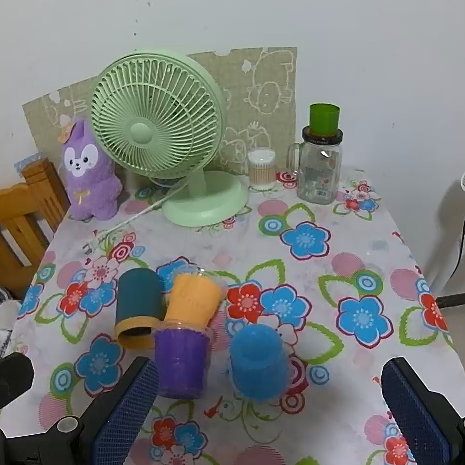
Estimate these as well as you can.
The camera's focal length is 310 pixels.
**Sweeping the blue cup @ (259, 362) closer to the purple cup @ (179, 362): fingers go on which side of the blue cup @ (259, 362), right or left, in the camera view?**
right

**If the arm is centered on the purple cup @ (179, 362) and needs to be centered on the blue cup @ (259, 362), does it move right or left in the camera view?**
right

